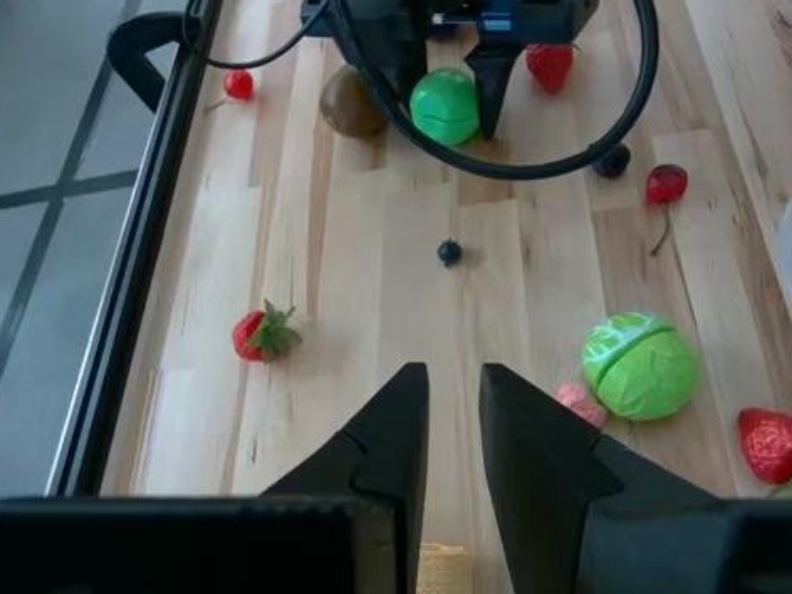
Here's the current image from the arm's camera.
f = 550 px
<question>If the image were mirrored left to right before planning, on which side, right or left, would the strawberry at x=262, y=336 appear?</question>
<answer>Right.</answer>
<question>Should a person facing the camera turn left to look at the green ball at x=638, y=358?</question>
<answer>Yes.</answer>
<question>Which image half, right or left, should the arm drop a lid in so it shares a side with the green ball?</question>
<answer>Right.</answer>
